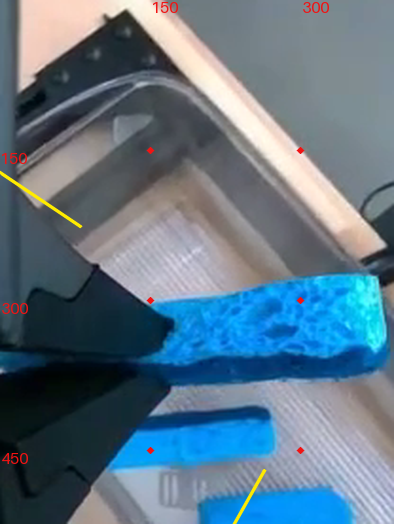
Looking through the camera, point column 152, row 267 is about 0.323m away.
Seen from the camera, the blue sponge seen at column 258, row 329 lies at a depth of 0.100m.
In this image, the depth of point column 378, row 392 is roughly 0.299m.
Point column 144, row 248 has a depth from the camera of 0.325m.
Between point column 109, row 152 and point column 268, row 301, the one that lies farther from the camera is point column 109, row 152.
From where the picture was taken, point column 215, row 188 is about 0.331m away.
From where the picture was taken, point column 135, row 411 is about 0.089m away.
